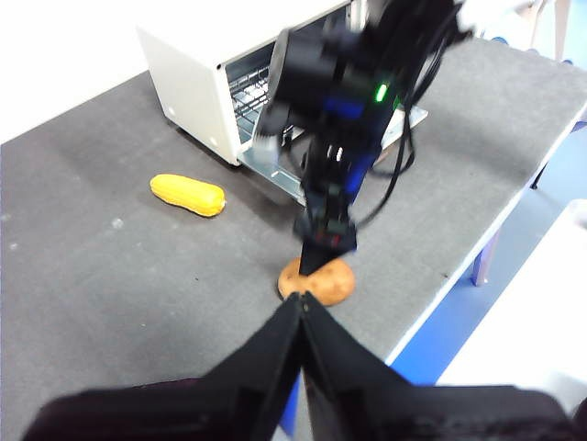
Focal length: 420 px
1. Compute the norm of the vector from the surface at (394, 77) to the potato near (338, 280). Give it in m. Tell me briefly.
The surface at (394, 77) and the potato near (338, 280) sit about 0.250 metres from each other.
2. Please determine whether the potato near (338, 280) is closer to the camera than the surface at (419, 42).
No
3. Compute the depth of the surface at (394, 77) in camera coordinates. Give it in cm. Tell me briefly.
Relative to the camera, the surface at (394, 77) sits at a depth of 34.3 centimetres.
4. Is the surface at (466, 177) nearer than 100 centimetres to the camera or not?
Yes
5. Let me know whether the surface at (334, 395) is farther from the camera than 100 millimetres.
No
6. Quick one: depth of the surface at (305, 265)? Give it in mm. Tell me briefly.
The surface at (305, 265) lies at roughly 486 millimetres from the camera.
